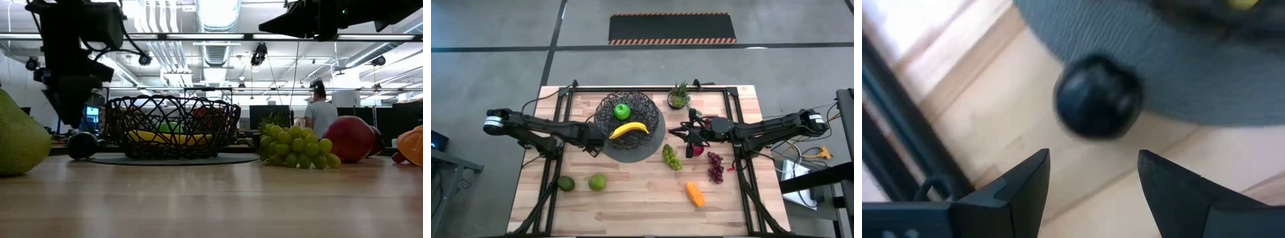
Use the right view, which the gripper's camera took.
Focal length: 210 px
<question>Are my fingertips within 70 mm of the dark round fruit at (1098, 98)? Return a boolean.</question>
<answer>true</answer>
